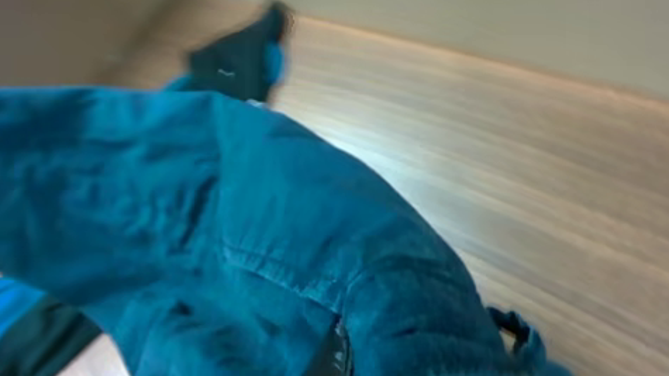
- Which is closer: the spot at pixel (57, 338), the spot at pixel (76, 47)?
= spot at pixel (57, 338)
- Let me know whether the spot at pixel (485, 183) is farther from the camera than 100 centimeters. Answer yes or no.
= no
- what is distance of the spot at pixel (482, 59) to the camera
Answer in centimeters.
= 54.5
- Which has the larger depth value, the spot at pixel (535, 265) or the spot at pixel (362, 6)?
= spot at pixel (362, 6)
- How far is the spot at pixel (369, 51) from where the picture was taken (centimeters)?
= 63.2
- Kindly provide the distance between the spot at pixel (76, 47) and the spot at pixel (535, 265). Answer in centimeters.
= 86.1
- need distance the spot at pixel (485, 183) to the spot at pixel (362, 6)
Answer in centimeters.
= 29.8
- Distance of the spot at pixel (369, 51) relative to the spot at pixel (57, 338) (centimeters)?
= 54.9
